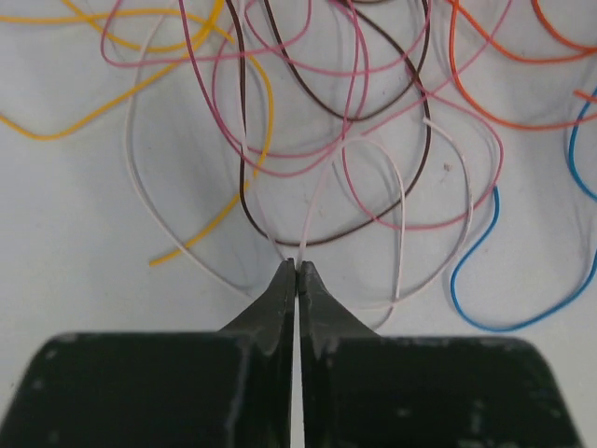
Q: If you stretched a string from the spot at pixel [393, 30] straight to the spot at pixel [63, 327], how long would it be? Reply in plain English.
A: Measured in 3D, the distance from the spot at pixel [393, 30] to the spot at pixel [63, 327] is 224 millimetres.
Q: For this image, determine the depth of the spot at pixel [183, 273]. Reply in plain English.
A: The camera sees the spot at pixel [183, 273] at a depth of 187 millimetres.
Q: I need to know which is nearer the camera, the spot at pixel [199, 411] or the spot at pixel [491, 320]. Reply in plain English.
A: Of the spot at pixel [199, 411] and the spot at pixel [491, 320], the lower depth value goes to the spot at pixel [199, 411].
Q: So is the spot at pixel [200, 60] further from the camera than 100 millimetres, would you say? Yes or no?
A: Yes
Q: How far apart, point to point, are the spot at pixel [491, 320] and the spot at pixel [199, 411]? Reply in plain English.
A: The spot at pixel [199, 411] lies at a distance from the spot at pixel [491, 320] of about 194 millimetres.
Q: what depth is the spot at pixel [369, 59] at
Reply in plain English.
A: The camera is separated from the spot at pixel [369, 59] by 171 millimetres.
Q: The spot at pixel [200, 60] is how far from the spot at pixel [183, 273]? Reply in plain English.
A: distance from the spot at pixel [183, 273] to the spot at pixel [200, 60] is roughly 105 millimetres
